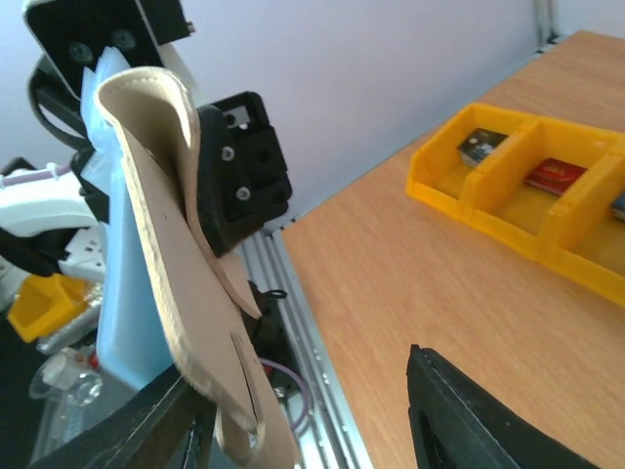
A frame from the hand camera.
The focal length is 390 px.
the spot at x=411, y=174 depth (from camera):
625 mm
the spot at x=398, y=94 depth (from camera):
770 mm
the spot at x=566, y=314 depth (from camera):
438 mm
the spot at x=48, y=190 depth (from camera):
373 mm
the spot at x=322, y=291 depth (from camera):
643 mm
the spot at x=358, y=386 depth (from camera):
510 mm
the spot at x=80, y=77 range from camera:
165 mm
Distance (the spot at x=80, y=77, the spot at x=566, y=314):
507 mm
